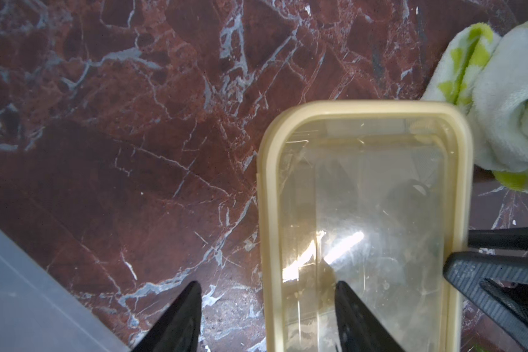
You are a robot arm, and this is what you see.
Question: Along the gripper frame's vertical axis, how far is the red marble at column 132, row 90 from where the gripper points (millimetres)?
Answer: up 74

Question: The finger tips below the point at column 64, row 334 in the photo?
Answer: no

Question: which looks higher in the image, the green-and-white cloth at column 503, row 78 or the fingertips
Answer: the green-and-white cloth at column 503, row 78

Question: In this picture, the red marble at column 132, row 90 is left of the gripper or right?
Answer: left

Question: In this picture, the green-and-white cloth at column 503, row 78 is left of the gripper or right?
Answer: right

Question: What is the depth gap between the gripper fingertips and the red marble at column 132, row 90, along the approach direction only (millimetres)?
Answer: 73

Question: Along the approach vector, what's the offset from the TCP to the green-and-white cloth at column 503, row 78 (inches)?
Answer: 4.0

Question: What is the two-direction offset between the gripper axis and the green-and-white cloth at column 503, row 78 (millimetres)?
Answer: right 169; up 78

